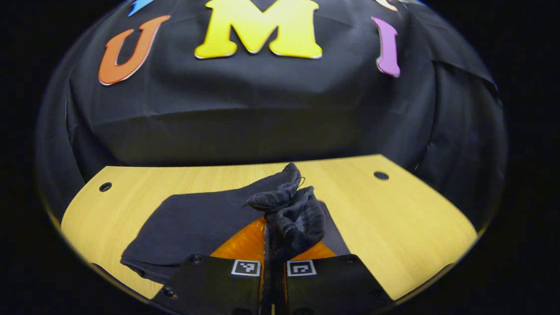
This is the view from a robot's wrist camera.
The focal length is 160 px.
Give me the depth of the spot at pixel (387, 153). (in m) about 0.55 meters
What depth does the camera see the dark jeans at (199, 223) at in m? about 0.23 meters
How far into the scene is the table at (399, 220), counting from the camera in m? about 0.25 meters
